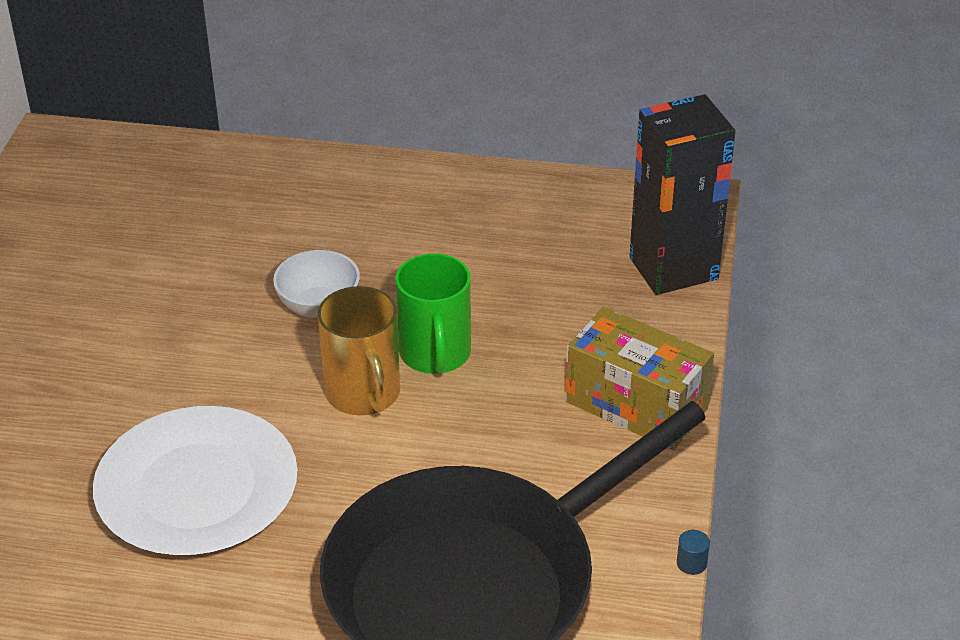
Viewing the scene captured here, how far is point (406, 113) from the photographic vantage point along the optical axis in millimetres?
3750

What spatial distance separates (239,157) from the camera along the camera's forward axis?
2053 mm

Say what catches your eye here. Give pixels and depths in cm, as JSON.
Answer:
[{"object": "box", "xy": [680, 193], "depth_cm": 177.8}, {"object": "cylinder", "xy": [693, 552], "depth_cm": 155.3}]

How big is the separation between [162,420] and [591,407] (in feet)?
1.392

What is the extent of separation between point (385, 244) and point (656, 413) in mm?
416

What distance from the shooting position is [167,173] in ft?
6.660

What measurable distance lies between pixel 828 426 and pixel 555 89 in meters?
1.137

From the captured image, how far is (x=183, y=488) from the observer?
64.99 inches

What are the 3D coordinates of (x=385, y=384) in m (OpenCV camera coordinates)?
(-0.094, 0.064, 1.714)

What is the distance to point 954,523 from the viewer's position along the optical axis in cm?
286.5

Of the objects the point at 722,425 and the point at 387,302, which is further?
the point at 722,425

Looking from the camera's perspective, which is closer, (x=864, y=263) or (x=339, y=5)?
(x=864, y=263)

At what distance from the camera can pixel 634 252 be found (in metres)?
1.891

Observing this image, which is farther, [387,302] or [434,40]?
[434,40]

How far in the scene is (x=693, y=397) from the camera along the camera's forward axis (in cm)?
167.8

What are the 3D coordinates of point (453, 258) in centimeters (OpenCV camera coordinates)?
(-2.7, -6.2, 175.8)

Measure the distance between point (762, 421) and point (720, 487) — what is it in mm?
181

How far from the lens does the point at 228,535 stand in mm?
1595
